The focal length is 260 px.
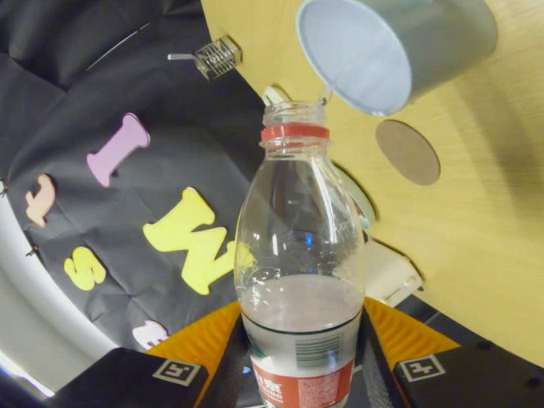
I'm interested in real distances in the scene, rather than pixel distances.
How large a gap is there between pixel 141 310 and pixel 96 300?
0.862 feet

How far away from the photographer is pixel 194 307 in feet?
2.90

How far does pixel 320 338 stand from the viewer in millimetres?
95

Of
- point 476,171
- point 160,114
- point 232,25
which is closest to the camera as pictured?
point 476,171

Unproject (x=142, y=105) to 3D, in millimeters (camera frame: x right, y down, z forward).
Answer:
(-459, -381, 765)

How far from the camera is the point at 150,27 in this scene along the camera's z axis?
0.71 metres

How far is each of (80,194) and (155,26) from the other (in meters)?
0.80

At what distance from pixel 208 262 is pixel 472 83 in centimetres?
86.2

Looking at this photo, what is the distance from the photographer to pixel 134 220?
2.755ft

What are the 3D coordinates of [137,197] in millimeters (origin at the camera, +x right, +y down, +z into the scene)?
(-468, -23, 822)

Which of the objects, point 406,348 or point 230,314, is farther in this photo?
point 230,314

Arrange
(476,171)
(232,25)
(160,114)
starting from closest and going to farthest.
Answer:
(476,171) → (232,25) → (160,114)

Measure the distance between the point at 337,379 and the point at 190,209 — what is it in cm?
77.6

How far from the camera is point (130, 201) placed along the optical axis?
82.7 centimetres

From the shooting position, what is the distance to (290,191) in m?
0.10

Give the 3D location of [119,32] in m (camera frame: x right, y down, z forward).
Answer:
(-0.586, -0.697, 0.619)

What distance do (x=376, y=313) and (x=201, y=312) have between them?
3.059 ft

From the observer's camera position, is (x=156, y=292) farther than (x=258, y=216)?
Yes

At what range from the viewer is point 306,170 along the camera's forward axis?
0.336 ft

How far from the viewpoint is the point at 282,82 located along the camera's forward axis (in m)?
0.53

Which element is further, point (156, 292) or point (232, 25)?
point (156, 292)

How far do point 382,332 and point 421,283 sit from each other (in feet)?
1.81

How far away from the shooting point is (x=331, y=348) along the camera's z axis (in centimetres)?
9.7
